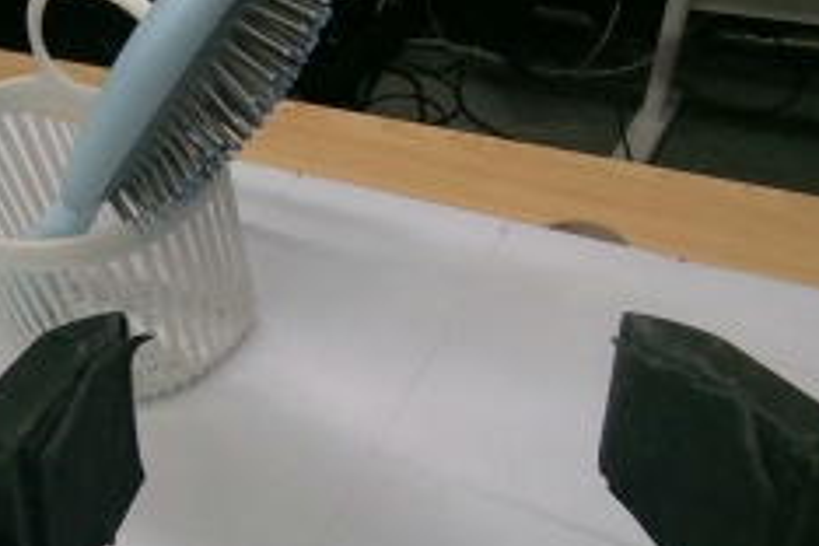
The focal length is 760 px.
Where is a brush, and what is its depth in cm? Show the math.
Position in the image: (215, 54)
Opposite edges: (119, 54), (240, 144)
Size in pixels = sqrt((240 - 119)^2 + (144 - 54)^2) = 151 px
Real size: about 4.1 cm
Distance from the camera = focal length * real size / size in pixels = 760 * 4.1 / 151 = 20.6 cm
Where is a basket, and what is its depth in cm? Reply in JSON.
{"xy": [166, 271], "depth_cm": 27.1}
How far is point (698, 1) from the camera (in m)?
1.42
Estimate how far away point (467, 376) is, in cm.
30.6
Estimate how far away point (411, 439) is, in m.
0.29
